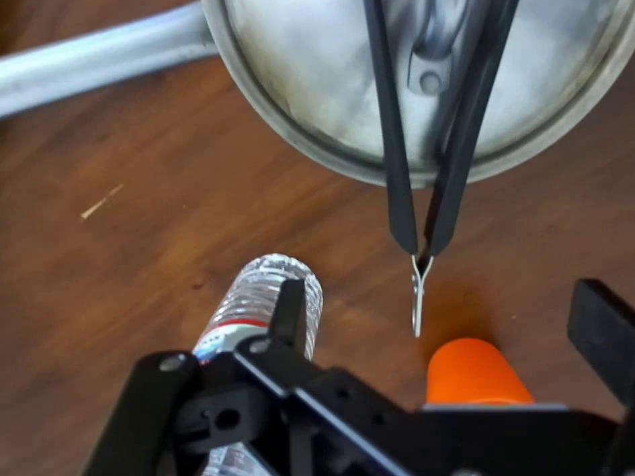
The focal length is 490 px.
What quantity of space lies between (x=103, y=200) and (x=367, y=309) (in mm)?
202

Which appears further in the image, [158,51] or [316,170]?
[316,170]

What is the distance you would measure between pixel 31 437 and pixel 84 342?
0.399ft

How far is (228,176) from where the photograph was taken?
33.6cm

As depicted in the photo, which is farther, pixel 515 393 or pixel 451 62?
pixel 515 393

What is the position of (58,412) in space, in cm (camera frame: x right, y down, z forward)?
(-21.9, 14.9, 43.3)

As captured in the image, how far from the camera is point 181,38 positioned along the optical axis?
0.232m

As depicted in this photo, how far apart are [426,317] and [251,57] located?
22.3 centimetres

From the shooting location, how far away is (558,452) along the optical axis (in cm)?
8.2

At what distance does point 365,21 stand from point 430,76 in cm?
3.6

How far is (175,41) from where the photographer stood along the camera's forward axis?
0.232m

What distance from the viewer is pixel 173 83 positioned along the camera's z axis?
31.8cm

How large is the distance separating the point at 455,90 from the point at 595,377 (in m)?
0.270

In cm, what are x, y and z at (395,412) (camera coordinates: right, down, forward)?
(1.4, 3.1, 8.6)

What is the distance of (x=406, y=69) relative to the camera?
0.690ft

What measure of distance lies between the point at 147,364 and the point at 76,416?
0.385 metres

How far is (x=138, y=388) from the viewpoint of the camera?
0.102m

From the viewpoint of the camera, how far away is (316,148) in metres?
0.230

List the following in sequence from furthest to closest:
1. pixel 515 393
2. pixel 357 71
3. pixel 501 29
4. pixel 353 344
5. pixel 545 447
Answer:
pixel 353 344 → pixel 515 393 → pixel 357 71 → pixel 501 29 → pixel 545 447

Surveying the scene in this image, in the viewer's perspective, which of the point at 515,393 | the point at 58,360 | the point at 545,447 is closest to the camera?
the point at 545,447

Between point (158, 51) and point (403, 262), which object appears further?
point (403, 262)

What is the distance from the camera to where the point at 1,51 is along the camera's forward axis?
32.3cm

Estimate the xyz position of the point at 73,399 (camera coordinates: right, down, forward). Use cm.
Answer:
(-20.3, 13.5, 42.5)
